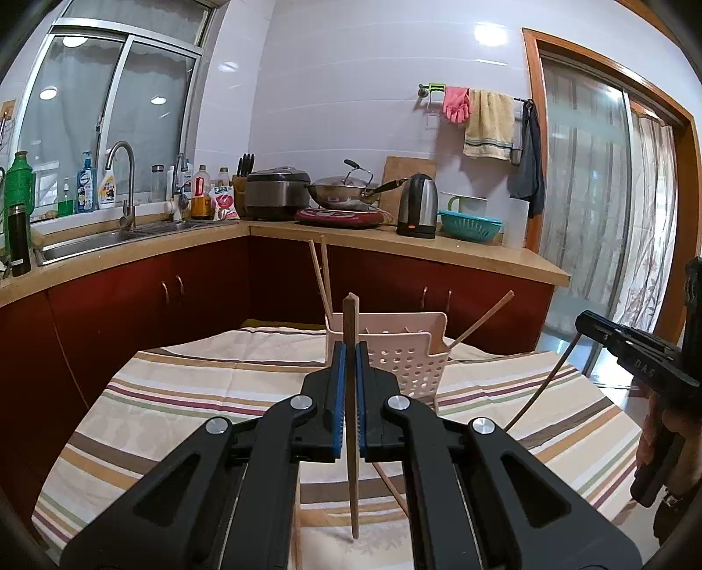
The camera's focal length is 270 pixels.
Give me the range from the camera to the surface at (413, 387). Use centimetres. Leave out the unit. 38.4
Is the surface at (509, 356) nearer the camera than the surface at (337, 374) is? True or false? false
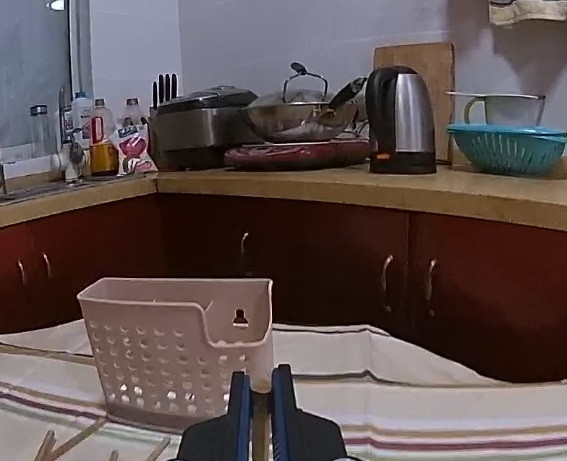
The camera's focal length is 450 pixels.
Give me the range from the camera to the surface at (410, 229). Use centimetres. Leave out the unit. 73.2
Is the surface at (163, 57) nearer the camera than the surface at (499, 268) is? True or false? false
